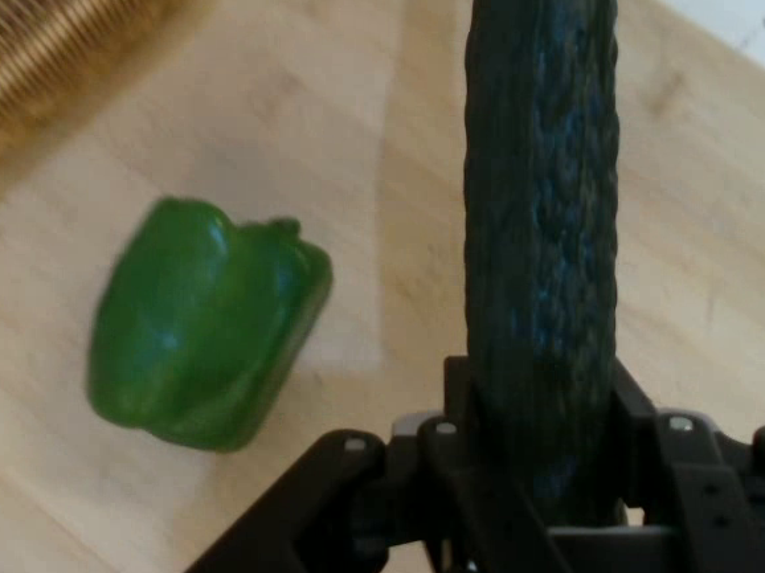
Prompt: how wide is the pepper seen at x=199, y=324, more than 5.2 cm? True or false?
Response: True

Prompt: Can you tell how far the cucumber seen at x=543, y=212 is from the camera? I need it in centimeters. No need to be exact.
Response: Roughly 14 cm

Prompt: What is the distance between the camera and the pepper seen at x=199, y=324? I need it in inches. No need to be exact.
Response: Roughly 10 in

